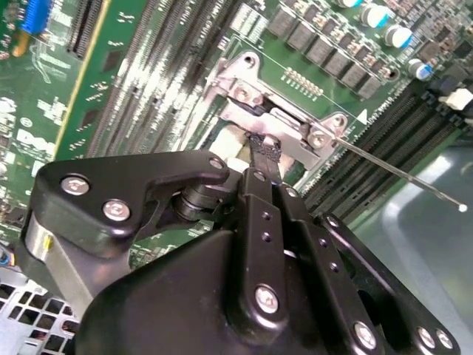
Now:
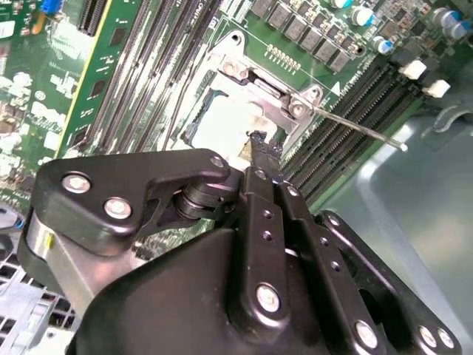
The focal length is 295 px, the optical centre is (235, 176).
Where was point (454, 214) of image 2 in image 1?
out of view
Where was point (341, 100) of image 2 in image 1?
[368, 129]
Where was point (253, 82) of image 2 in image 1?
[269, 112]
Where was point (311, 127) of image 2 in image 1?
[332, 158]
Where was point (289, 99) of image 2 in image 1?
[308, 128]
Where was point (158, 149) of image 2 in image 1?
hidden
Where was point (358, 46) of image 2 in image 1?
[390, 70]
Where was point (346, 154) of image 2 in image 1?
[371, 189]
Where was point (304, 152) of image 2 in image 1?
[323, 186]
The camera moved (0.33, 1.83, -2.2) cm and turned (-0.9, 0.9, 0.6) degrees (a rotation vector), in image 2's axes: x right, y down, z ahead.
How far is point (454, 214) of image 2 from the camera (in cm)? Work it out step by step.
Match in image 1: out of view, so can't triangulate
Depth by eye ≈ 14.1 cm
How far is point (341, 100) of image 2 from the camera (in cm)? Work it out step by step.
Match in image 1: (368, 129)
Lens distortion: small
With the camera's turn undone = (368, 129) rotated by (0.9, -0.9, -0.6) degrees = (362, 123)
Parallax in y = 123 - 100 = 23 px
Pixels from centre = 123 - 176 = -53 px
Depth = (focal length × move down - pixels from centre × move ahead) / parallax = (295 × 1.83 - (-53) × (-2.2)) / 23 = (539.85 - 116.6) / 23 = 423.25 / 23 = 18.4 cm
